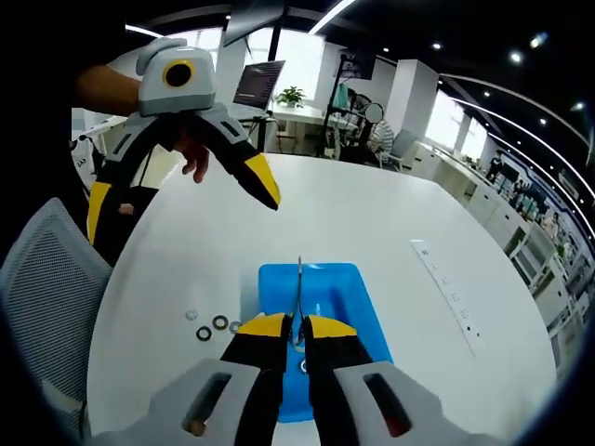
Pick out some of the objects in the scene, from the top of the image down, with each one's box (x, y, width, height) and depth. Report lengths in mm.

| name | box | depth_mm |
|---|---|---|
| computer monitor | [233, 60, 52, 51] | 664 |
| green potted plant | [276, 86, 29, 22] | 2526 |
| gray mesh chair | [380, 129, 37, 42] | 1954 |
| blue plastic tray | [258, 264, 134, 159] | 253 |

